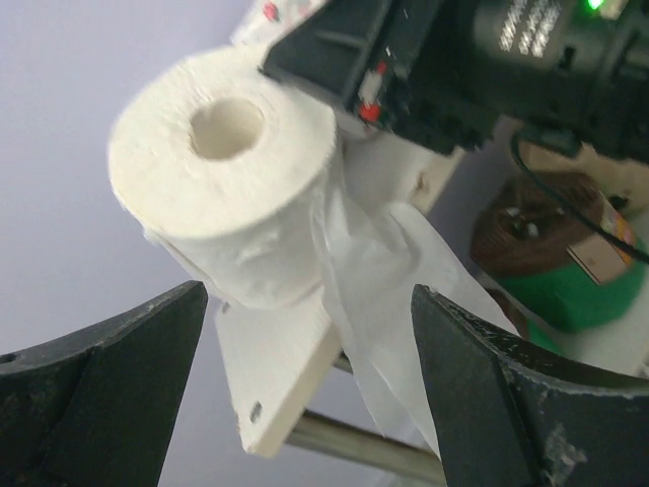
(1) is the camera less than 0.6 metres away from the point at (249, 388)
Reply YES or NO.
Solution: YES
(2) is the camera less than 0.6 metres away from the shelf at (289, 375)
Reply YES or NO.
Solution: YES
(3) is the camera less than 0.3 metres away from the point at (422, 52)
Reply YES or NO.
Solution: YES
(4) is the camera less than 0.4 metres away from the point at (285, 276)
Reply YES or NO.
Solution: YES
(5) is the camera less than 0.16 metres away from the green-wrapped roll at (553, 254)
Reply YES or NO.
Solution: NO
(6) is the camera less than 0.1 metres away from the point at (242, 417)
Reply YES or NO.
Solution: NO
